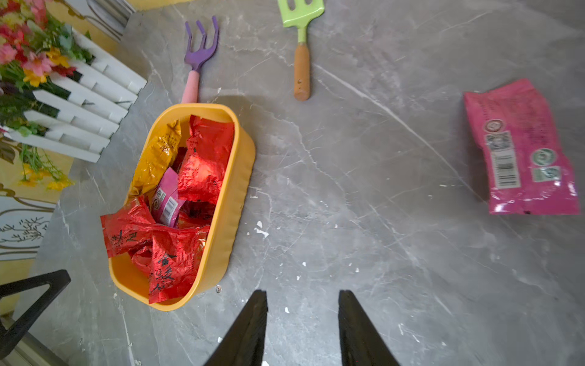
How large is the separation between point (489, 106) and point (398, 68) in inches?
4.57

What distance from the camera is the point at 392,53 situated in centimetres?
28.8

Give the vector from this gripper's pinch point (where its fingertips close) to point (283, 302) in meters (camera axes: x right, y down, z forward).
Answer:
(-0.019, 0.087, 0.162)

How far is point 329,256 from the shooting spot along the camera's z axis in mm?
252

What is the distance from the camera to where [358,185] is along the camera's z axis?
0.855 feet

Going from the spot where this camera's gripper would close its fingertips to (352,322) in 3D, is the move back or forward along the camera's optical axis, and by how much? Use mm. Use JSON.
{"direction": "back", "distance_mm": 22}

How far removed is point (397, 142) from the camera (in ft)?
0.847

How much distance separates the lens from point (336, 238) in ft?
0.834

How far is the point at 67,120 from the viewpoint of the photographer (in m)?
0.382

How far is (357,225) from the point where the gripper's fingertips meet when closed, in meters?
0.171

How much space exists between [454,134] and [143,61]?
63.0cm

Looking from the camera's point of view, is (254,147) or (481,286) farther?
(254,147)

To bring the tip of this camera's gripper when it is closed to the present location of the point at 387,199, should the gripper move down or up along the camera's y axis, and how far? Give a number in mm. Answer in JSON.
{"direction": "up", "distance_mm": 34}

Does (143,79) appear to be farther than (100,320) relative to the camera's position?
Yes

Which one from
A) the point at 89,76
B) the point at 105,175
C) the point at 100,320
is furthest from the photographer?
the point at 105,175

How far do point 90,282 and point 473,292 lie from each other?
581 millimetres

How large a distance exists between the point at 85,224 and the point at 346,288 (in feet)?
1.697

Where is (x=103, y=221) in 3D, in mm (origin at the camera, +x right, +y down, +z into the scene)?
(-258, 46, 271)

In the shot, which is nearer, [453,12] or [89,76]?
[453,12]

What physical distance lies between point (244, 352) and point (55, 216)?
64.6 cm

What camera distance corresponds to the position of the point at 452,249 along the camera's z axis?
216mm

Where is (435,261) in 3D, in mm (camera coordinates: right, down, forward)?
(146, 76, 218)

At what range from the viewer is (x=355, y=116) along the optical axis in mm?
283

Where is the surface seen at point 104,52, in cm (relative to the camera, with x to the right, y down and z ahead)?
(-36.0, -22.6, 37.9)

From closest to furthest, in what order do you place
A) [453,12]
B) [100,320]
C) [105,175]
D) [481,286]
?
[481,286]
[453,12]
[100,320]
[105,175]

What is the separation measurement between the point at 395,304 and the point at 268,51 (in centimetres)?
40.0

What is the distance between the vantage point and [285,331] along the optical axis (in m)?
0.249
